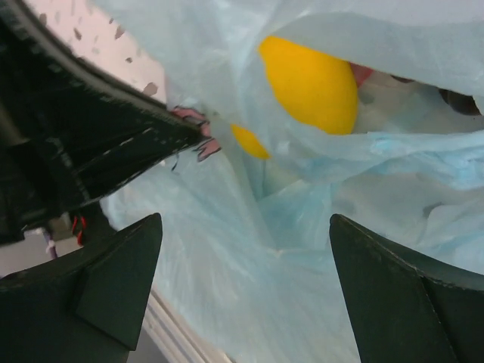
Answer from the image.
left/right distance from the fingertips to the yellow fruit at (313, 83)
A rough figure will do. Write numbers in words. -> Three centimetres right
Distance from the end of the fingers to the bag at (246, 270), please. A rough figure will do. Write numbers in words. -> Twelve centimetres
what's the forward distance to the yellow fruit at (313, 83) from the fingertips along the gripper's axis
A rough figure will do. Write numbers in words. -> Five centimetres
